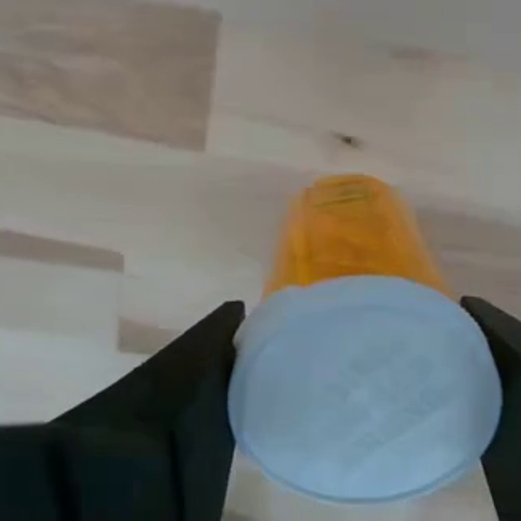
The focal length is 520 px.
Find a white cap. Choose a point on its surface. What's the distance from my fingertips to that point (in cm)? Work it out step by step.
Where the fingertips would meet: at (342, 324), depth ~ 10.9 cm
White cap: at (367, 383), depth ~ 8.2 cm
Ahead = object depth - fingertip depth = 8.2 - 10.9 = -2.7 cm
Right of the fingertips ~ 0.2 cm
Down from the fingertips ~ 0.5 cm
Distance = sqrt(ahead**2 + right**2 + down**2) = sqrt((-2.7)**2 + 0.2**2 + 0.5**2) = 2.8 cm
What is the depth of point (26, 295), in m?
0.21
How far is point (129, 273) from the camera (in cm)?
20.1
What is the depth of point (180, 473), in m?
0.07
